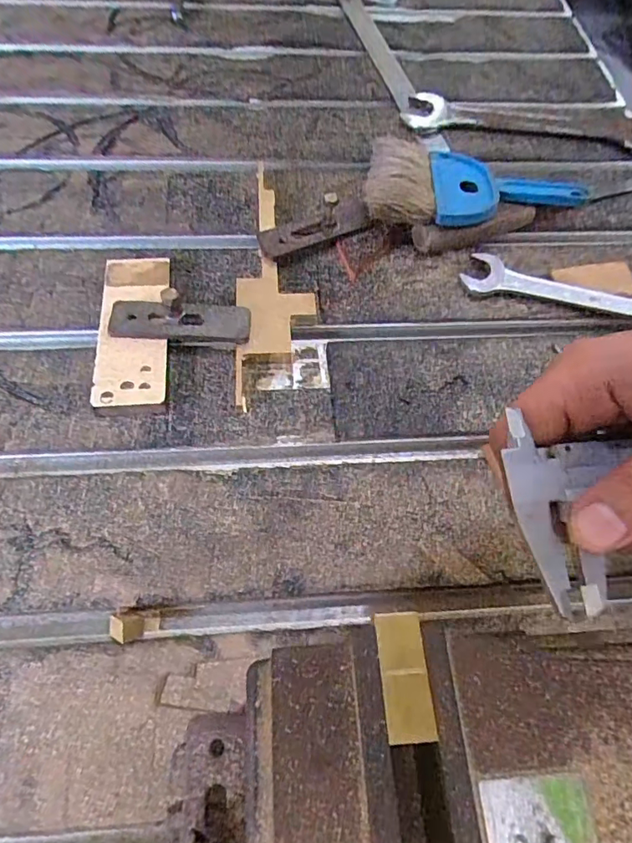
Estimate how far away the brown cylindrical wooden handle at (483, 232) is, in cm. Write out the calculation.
Opposite edges: (412, 244), (536, 213)
Actual size ≈ 10.8 cm
Size in the image = sqrt((536 - 412)^2 + (244 - 213)^2) = 128 px
Focal length ≈ 510 px
Distance from the camera = focal length * actual size / size in the image = 510 * 10.8 / 128 = 43.0 cm
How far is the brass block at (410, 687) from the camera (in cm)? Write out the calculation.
Opposite edges: (395, 612), (415, 744)
Actual size ≈ 4.7 cm
Size in the image = sqrt((415 - 395)^2 + (744 - 612)^2) = 134 px
Distance from the camera = focal length * actual size / size in the image = 510 * 4.7 / 134 = 17.9 cm
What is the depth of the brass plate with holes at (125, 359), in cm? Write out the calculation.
Opposite edges: (132, 259), (127, 407)
Actual size ≈ 10.6 cm
Size in the image = sqrt((132 - 127)^2 + (407 - 259)^2) = 148 px
Distance from the camera = focal length * actual size / size in the image = 510 * 10.6 / 148 = 36.5 cm
